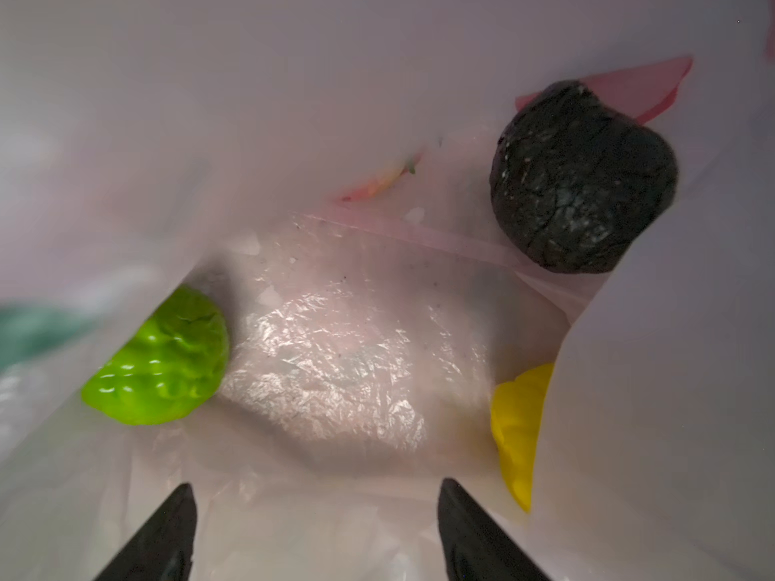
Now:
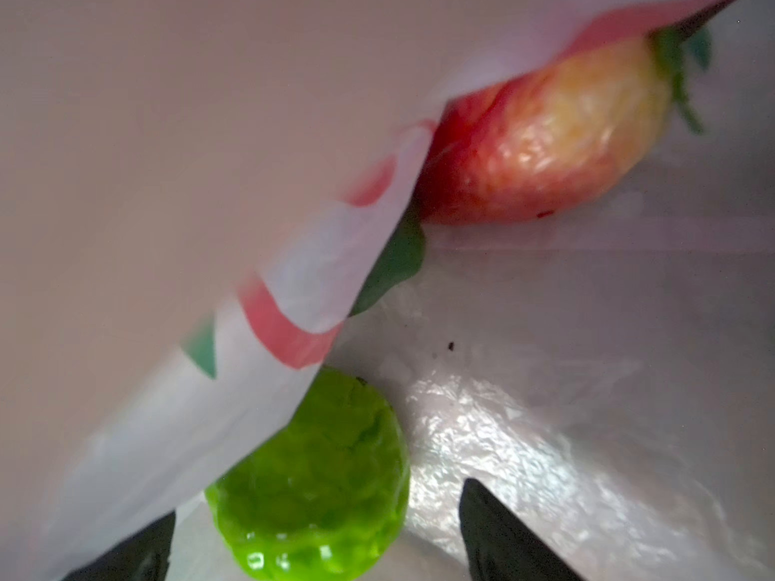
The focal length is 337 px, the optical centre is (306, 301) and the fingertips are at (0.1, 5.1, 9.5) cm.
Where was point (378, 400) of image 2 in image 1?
[214, 308]
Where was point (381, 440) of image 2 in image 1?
[210, 324]
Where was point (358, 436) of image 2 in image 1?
[196, 318]
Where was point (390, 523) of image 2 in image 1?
[208, 376]
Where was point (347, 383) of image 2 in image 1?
[195, 294]
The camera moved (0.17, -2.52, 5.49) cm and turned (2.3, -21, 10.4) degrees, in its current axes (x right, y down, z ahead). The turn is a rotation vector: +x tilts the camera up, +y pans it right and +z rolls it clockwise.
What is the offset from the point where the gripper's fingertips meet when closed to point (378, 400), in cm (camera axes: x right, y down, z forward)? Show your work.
Match in image 1: (214, 308)
Lens distortion: small, but non-square pixels can throw off triangulation
Depth by eye ≈ 13.9 cm
Right of the camera ≈ 3.0 cm
Down from the camera ≈ 3.8 cm
Offset = (right, down, depth) - fingertips = (3.0, 3.8, 13.9) - (0.1, 5.1, 9.5) = (2.9, -1.3, 4.4) cm
Would closing now pinch that exact spot? no
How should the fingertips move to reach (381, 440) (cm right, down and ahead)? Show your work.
Match in image 1: (210, 324)
Lens distortion: small, but non-square pixels can throw off triangulation
Depth by eye ≈ 12.8 cm
Right of the camera ≈ 2.8 cm
Down from the camera ≈ 4.9 cm
Offset = (right, down, depth) - fingertips = (2.8, 4.9, 12.8) - (0.1, 5.1, 9.5) = (2.7, -0.2, 3.3) cm
Would closing now pinch that exact spot? no
